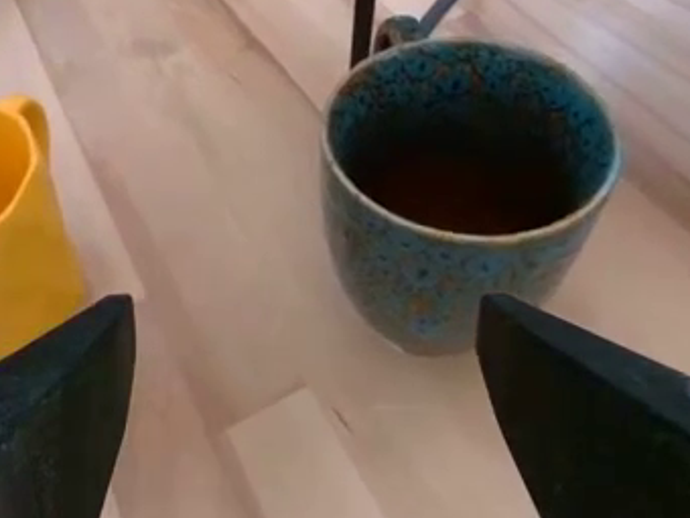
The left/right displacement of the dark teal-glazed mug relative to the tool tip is 8.5 cm right.
